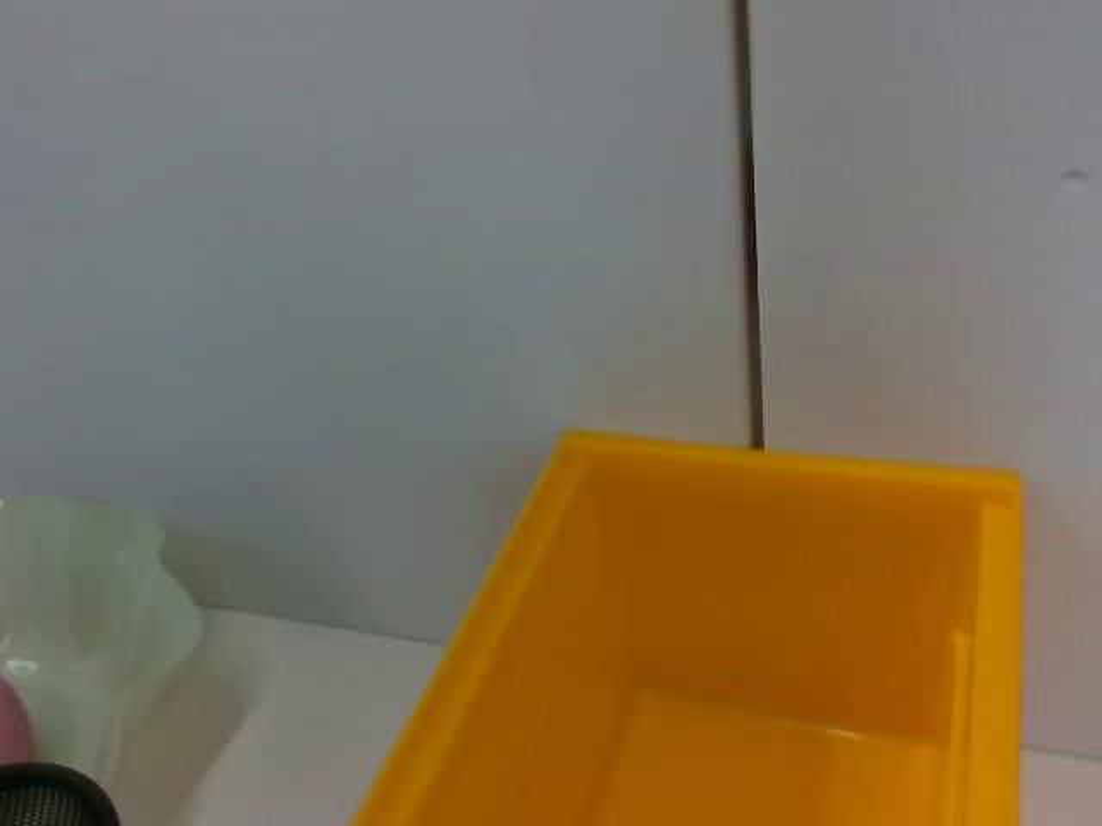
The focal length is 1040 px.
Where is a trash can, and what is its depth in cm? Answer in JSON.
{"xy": [775, 690], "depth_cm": 37.5}
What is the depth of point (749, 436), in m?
0.329
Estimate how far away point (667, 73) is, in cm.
26.2
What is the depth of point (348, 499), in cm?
40.5
